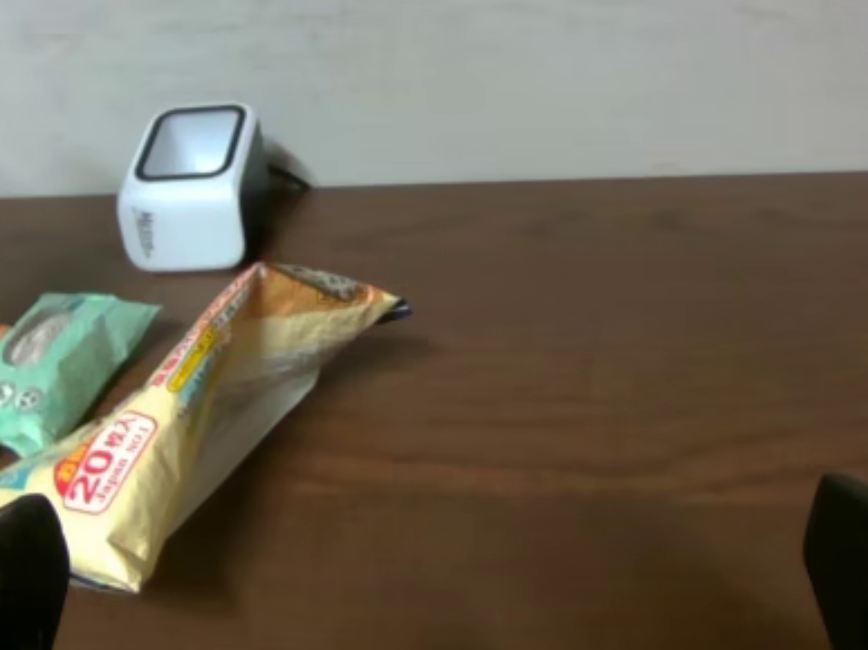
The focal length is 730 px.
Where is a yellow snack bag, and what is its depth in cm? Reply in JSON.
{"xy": [137, 469], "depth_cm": 24.8}
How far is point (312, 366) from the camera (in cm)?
38.6
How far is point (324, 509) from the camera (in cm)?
32.0
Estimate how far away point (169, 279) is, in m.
0.515
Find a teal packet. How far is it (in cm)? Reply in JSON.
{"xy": [16, 404], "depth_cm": 35.5}
